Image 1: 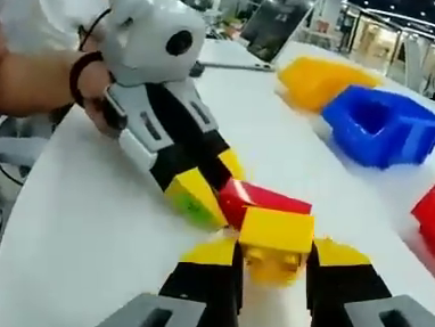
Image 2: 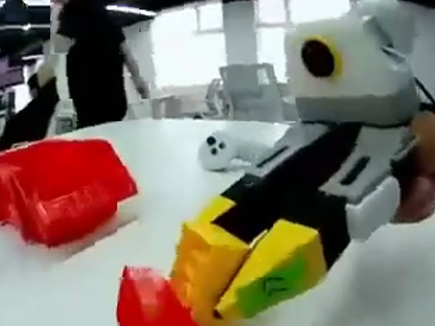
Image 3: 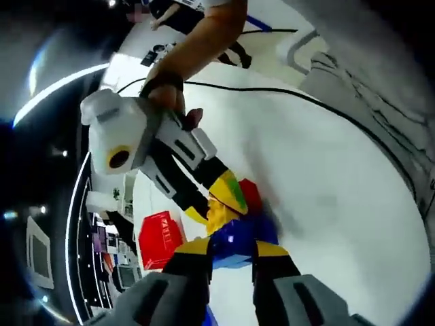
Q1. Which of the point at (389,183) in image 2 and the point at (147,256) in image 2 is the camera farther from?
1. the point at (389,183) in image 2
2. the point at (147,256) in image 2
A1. 2

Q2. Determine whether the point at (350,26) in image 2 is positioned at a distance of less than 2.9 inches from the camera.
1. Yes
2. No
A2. 2

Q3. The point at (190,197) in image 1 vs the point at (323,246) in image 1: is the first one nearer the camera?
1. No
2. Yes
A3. 1

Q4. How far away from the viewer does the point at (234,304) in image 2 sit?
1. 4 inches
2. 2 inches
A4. 1

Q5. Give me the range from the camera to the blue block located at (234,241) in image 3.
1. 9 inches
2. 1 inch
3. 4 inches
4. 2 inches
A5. 3

